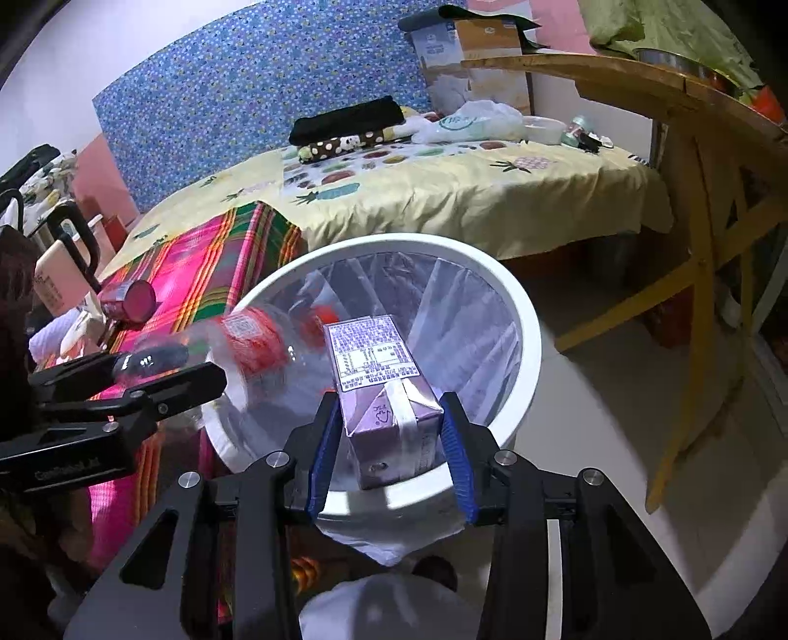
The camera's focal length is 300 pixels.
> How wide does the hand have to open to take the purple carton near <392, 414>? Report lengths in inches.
1.4
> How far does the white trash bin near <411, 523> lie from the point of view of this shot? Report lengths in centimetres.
16.5
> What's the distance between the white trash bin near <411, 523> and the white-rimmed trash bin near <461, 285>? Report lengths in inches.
7.5
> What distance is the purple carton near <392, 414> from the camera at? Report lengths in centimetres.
10.6
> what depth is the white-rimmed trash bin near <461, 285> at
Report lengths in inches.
10.0
